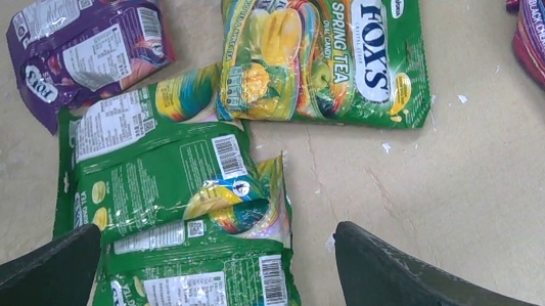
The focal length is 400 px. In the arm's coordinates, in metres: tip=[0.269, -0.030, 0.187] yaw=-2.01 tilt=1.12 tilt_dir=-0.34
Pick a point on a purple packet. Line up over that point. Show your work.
Purple packet: pixel (82, 44)
Spot straight below the gripper: (262, 254)
Offset right in the image ≈ -0.158 m
Offset up in the image ≈ 0.182 m
Image right, in the arm's axes = (cos(yaw), sin(yaw)) = (cos(-2.01), sin(-2.01)) = (-0.425, -0.905)
Image up, in the arm's axes = (-sin(yaw), cos(yaw)) = (0.905, -0.425)
Move = offset right · image right + offset up · image up = -0.158 · (-0.425, -0.905) + 0.182 · (0.905, -0.425) = (0.232, 0.066) m
Goal = tip + move = (0.269, -0.030) + (0.232, 0.066) = (0.501, 0.036) m
Distance to move = √(0.232² + 0.066²) = 0.241 m
Lined up before moving (within 0.02 m)? 0.241 ≥ 0.02, so no
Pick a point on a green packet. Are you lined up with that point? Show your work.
Green packet: pixel (320, 53)
Spot straight below the gripper: (262, 254)
Offset right in the image ≈ 0.047 m
Offset up in the image ≈ 0.149 m
Image right, in the arm's axes = (cos(yaw), sin(yaw)) = (cos(-2.01), sin(-2.01)) = (-0.425, -0.905)
Image up, in the arm's axes = (-sin(yaw), cos(yaw)) = (0.905, -0.425)
Move = offset right · image right + offset up · image up = 0.047 · (-0.425, -0.905) + 0.149 · (0.905, -0.425) = (0.115, -0.106) m
Goal = tip + move = (0.269, -0.030) + (0.115, -0.106) = (0.384, -0.136) m
Distance to move = √(0.115² + (-0.106)²) = 0.156 m
Lined up (within 0.02 m)? 0.156 ≥ 0.02, so no
